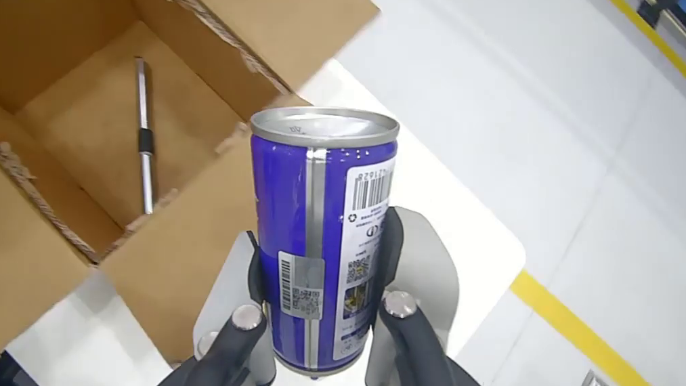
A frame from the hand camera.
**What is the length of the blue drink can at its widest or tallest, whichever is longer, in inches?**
3.5

